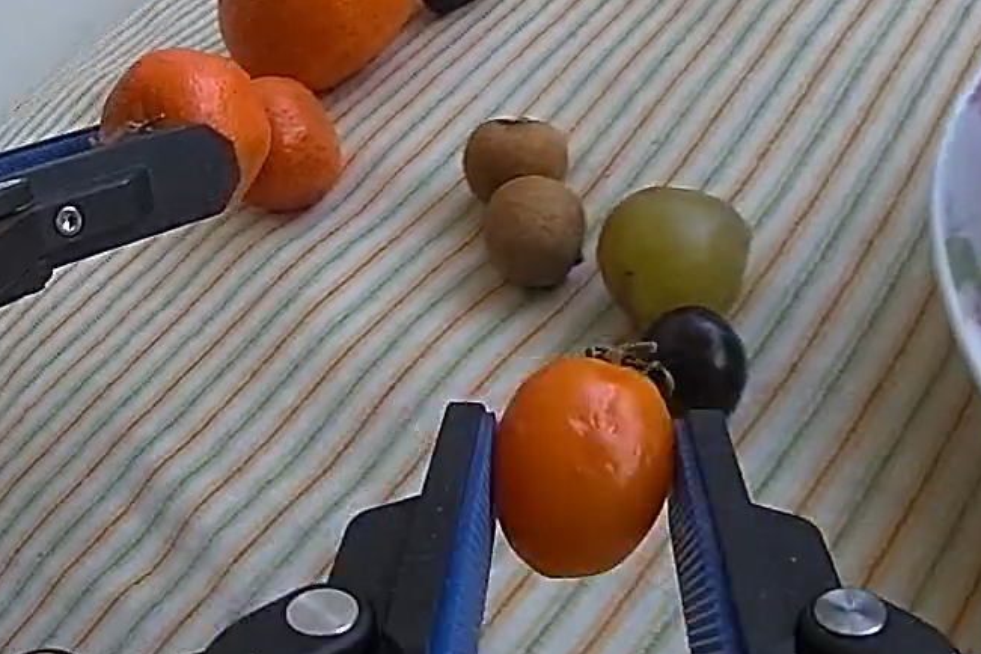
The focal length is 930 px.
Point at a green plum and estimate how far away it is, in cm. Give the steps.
Position in the image: (674, 249)
Endpoints: (596, 269), (750, 240)
Size in the image = √((750 - 596)² + (269 - 240)²) = 157 px
Physical size ≈ 3.4 cm
Distance = focal length × physical size / size in the image = 930 × 3.4 / 157 = 20.1 cm
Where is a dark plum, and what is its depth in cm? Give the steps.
Position in the image: (704, 354)
Endpoints: (680, 309), (724, 415)
Size in the image = √((724 - 680)² + (415 - 309)²) = 115 px
Physical size ≈ 2.3 cm
Distance = focal length × physical size / size in the image = 930 × 2.3 / 115 = 18.6 cm
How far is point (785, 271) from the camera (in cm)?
21.1
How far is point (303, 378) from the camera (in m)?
0.217
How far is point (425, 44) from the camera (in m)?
0.309
